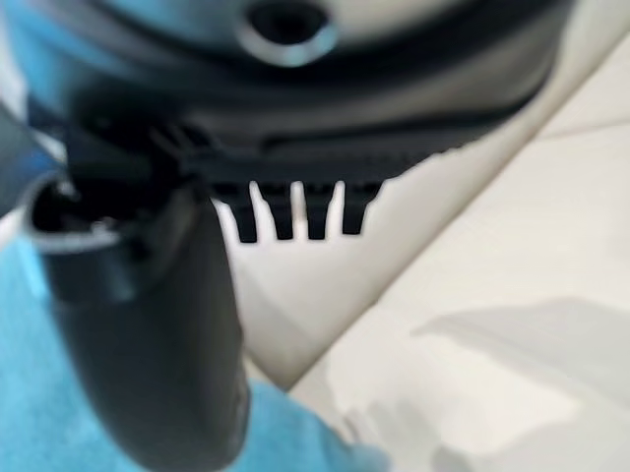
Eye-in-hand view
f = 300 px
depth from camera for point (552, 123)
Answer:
approximately 49.8 cm
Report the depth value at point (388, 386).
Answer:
approximately 29.4 cm
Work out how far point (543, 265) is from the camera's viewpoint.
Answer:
approximately 28.4 cm
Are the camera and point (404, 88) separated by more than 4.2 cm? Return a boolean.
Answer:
true
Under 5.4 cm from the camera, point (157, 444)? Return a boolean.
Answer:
false
